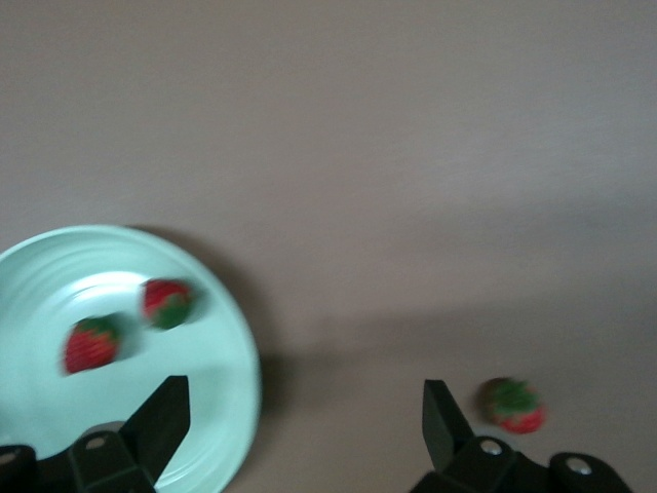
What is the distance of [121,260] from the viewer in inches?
10.02

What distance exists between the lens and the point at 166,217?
26.0 cm

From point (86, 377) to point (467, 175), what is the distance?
28.5 cm

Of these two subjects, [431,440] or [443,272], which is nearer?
[431,440]

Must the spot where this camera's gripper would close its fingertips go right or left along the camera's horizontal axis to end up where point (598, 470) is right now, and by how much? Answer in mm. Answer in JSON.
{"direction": "right", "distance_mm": 74}

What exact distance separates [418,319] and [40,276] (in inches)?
9.72

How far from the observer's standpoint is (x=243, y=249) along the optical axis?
0.260m

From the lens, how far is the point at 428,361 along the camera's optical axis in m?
0.263

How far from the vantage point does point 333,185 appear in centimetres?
25.6

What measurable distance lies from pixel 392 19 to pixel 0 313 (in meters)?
0.314

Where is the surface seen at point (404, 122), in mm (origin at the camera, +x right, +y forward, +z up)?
(47, 253, 82)

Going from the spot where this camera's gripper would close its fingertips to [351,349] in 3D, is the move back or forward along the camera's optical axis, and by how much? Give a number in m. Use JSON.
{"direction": "forward", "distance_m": 0.098}

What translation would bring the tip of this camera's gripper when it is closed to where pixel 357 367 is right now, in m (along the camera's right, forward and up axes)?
(0.028, 0.099, -0.015)

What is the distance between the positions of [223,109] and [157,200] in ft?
0.240

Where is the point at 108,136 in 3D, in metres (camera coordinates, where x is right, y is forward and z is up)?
(-0.146, 0.257, 0.075)

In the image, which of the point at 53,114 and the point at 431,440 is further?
the point at 53,114

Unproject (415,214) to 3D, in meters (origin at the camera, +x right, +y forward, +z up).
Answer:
(0.054, 0.257, 0.024)

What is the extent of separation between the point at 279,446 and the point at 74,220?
0.204 metres

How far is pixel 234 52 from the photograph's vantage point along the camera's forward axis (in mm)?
252

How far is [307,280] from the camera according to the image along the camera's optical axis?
260mm

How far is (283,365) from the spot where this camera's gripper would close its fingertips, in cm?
10.2

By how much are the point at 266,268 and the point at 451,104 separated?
158 mm

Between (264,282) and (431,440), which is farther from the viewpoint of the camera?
(264,282)

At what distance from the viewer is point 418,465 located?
0.267 metres

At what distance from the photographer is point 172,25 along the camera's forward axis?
0.252 metres
